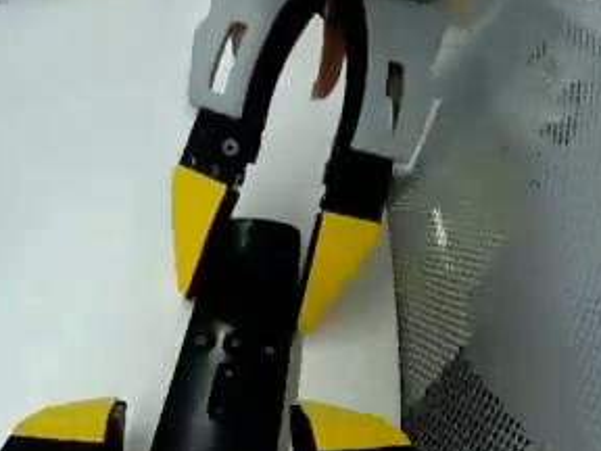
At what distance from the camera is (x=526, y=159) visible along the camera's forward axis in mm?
204

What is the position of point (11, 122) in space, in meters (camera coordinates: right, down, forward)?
(-0.182, -0.064, 0.231)

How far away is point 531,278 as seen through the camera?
18.5 cm

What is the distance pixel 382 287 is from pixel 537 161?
10.0 cm

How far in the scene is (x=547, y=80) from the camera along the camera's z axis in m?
0.201

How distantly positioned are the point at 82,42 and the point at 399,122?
0.319 m

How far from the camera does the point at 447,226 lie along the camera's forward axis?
24.0 cm

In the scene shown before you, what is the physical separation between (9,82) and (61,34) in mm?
110

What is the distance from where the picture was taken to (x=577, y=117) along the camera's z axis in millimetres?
181

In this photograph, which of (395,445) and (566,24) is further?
(566,24)

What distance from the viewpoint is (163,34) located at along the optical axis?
1.263 feet

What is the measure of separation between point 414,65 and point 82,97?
0.228 m

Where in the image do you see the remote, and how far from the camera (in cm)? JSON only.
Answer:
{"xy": [224, 408], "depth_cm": 13.3}

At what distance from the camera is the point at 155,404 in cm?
13.9

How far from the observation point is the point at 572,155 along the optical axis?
17.9 centimetres

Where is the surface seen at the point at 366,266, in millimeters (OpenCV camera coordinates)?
(33, 20, 215)

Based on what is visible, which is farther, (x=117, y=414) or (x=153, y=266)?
(x=153, y=266)
